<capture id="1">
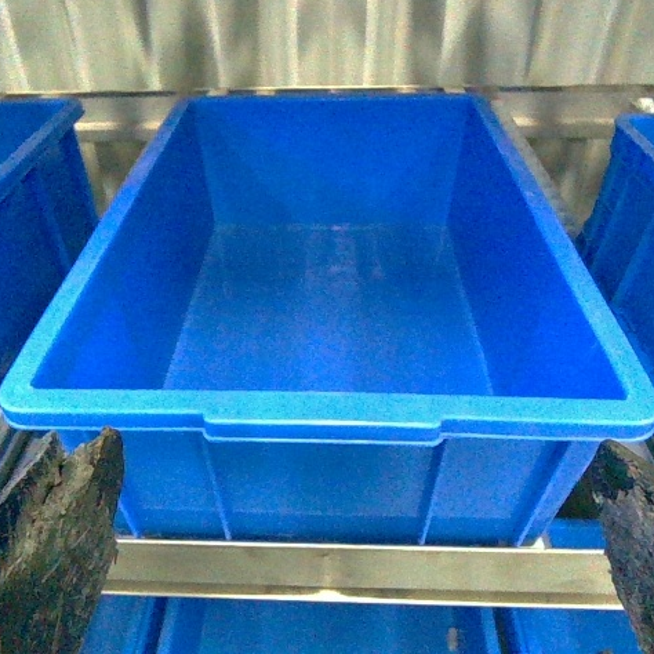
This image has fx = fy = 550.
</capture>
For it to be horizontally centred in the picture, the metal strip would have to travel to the left.
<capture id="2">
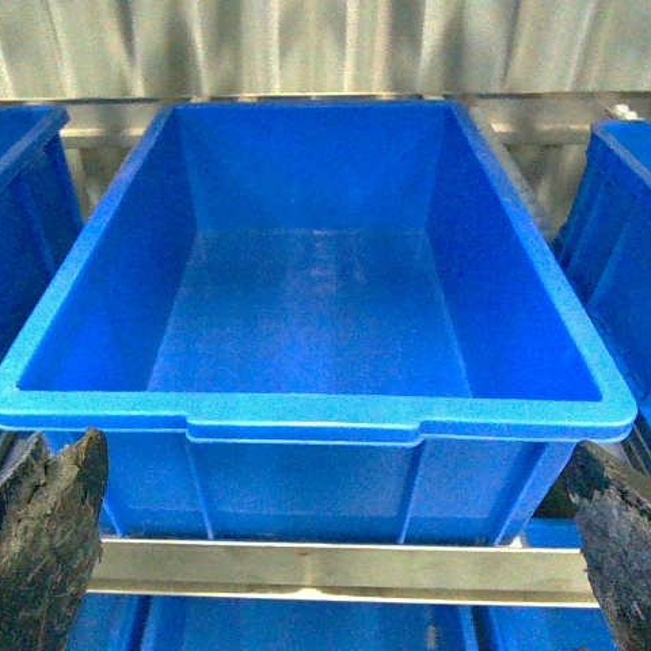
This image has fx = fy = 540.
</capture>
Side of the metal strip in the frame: left.
